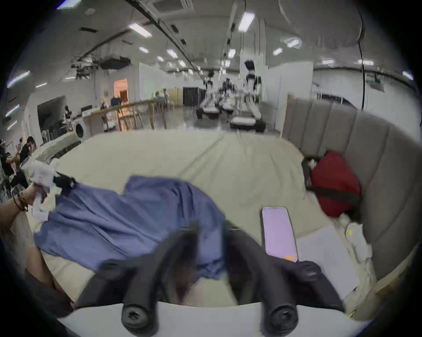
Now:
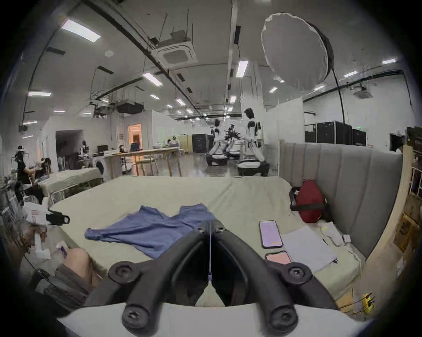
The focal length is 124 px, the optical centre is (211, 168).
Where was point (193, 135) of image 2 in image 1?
[184, 88]
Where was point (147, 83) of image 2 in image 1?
[134, 36]
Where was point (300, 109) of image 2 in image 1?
[308, 71]
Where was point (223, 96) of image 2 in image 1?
[220, 50]
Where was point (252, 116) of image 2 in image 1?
[253, 69]
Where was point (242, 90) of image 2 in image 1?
[243, 45]
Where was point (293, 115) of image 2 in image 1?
[298, 75]
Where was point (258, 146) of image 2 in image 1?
[256, 101]
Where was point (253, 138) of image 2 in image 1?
[251, 91]
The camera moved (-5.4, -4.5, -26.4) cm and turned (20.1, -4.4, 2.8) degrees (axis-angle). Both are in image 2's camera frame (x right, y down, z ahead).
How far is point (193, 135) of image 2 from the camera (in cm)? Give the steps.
In image 1: (184, 88)
Lens distortion: too large to triangulate
Estimated depth ≈ 827.9 cm
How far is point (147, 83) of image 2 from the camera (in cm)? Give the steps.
In image 1: (134, 36)
Lens distortion: too large to triangulate
Estimated depth ≈ 619.7 cm
